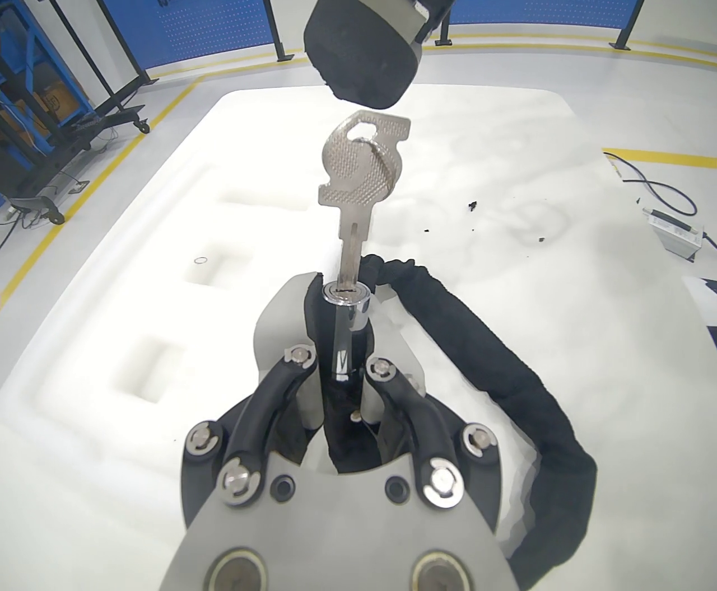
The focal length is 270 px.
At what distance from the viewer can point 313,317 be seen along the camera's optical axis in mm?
105

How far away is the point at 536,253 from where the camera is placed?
0.801 ft

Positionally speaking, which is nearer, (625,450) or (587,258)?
(625,450)

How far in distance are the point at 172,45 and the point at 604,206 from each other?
151.26 inches

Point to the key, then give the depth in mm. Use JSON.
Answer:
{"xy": [361, 168], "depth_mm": 89}

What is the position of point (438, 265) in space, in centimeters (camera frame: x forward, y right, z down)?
(24.5, 8.7, -3.2)

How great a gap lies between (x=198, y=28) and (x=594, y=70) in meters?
3.39

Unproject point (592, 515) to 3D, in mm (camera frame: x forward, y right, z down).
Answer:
(138, 145, 124)

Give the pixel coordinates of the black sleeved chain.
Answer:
(504, 392)

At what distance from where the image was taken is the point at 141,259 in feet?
0.76

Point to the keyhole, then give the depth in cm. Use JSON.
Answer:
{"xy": [348, 291], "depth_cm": 10.5}

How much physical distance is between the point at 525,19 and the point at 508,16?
16.8 centimetres

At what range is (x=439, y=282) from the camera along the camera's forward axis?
217mm

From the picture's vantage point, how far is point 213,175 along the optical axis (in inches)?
11.41

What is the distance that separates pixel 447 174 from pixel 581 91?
7.497ft

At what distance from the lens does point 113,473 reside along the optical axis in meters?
0.13

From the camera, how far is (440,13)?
0.254ft

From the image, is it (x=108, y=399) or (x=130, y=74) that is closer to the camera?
(x=108, y=399)

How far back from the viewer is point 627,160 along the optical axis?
1192mm

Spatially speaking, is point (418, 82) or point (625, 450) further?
point (418, 82)
